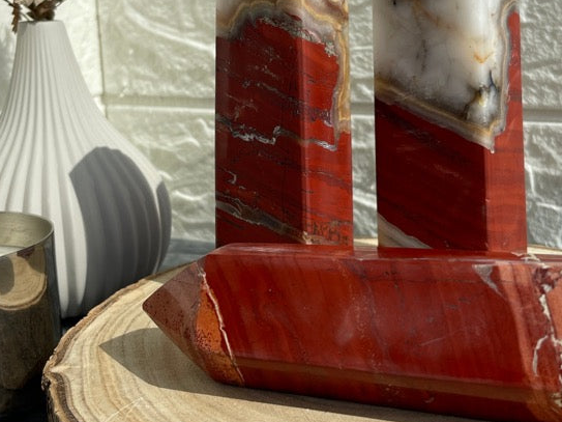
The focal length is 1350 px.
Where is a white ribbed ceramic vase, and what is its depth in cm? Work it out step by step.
Position in the image: (68, 174)
Opposite edges: (19, 25), (120, 286)
Size in the image = sqrt((120 - 19)^2 + (286 - 25)^2) = 280 px
True size ≈ 10.8 cm
Depth = focal length * true size / size in the image = 1350 * 10.8 / 280 = 52.1 cm
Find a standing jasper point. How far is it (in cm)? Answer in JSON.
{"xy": [447, 78], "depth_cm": 40.6}
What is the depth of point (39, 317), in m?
0.449
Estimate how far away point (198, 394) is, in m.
0.405
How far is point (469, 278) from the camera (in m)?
0.380
